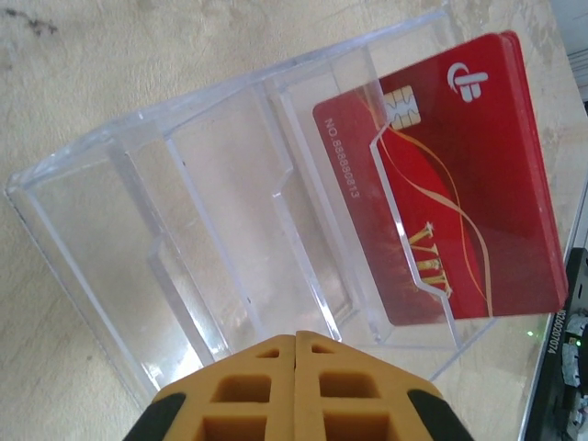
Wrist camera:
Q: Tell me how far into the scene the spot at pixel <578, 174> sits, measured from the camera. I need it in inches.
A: 14.5 inches
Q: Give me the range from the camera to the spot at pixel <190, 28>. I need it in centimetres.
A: 12.4 centimetres
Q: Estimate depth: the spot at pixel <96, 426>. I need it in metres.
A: 0.104 metres
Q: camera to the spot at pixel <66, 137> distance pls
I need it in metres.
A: 0.102 metres
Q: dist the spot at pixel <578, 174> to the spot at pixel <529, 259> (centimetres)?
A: 35.7 centimetres
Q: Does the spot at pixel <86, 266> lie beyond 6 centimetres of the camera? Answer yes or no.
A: yes
